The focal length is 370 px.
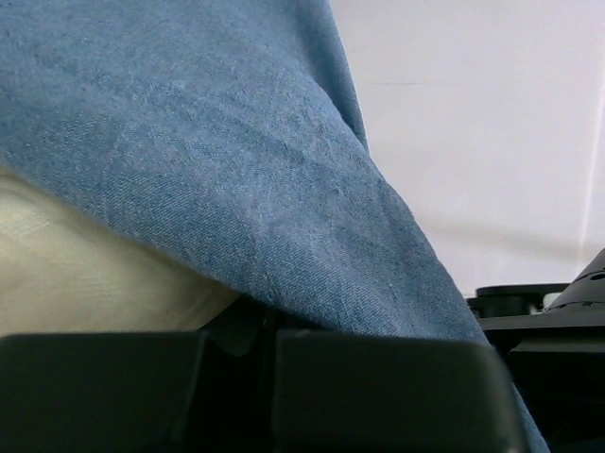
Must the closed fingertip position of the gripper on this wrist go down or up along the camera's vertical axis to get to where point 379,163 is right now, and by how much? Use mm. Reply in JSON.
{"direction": "up", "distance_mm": 148}

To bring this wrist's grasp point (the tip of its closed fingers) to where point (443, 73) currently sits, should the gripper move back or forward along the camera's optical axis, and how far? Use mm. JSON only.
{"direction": "forward", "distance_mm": 465}

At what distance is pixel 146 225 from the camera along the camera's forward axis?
0.294 feet

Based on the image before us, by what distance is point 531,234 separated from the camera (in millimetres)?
740

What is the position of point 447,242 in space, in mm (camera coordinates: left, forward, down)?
(-313, 799, 26)

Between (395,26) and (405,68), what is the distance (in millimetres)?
67

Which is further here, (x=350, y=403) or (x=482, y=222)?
(x=482, y=222)

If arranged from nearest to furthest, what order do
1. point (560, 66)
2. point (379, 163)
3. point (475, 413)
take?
point (475, 413) < point (560, 66) < point (379, 163)

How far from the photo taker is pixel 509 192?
70.0cm

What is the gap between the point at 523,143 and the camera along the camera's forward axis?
643 millimetres

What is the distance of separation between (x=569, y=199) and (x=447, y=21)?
39.4cm

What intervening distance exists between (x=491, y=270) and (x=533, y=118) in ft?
1.12

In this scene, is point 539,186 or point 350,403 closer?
point 350,403

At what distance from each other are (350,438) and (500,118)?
0.72 meters

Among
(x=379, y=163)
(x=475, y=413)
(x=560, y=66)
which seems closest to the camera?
(x=475, y=413)

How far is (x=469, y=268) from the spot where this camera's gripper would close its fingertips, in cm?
78.0

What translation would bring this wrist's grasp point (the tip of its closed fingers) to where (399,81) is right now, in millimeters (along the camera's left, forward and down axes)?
(-174, 492, -275)

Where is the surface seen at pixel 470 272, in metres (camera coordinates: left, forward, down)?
(-0.377, 0.831, 0.095)

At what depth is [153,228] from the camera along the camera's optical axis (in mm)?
90

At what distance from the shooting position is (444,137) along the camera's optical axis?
0.68 metres

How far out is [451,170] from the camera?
0.70 meters

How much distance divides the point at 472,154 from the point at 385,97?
0.625 ft

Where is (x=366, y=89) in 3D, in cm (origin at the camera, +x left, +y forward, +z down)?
(-11.4, 66.3, -25.3)

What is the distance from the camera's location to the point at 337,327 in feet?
0.27

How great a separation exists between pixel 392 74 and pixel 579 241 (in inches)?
19.38

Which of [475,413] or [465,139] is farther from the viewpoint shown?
[465,139]

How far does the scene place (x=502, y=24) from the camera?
0.55 m
